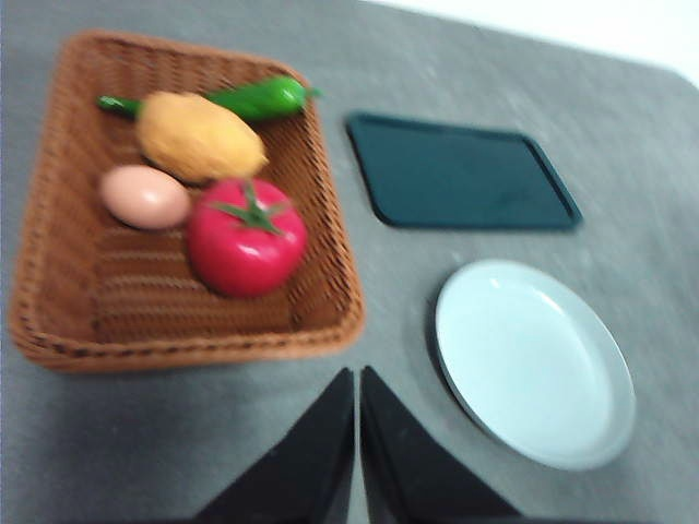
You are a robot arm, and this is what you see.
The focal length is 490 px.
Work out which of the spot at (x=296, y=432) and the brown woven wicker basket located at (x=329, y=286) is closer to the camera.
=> the spot at (x=296, y=432)
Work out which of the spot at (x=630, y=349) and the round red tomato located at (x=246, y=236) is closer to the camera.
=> the round red tomato located at (x=246, y=236)
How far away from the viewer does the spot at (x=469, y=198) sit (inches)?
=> 21 in
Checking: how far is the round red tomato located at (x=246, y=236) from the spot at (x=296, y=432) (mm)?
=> 233 mm
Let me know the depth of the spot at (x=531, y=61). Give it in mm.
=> 814 mm
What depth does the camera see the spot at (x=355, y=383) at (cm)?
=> 36 cm
